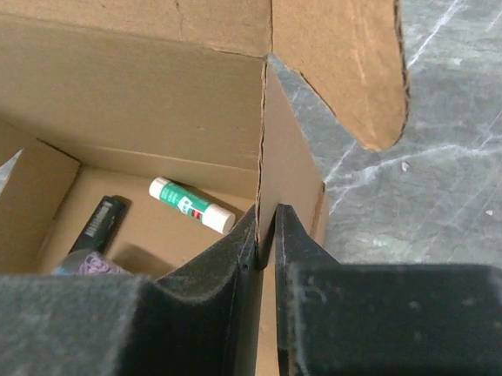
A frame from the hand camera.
Operator: What's the spacing between the jaw tips and the glue stick at [214, 217] (centimeters)?
Robot: 17.9 centimeters
Operator: how far is the box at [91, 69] in front of gripper along the direction its pointing
(in centimeters)
Robot: 5.6 centimeters
Operator: Would a move to the left bring the gripper in line with the box?
Robot: yes
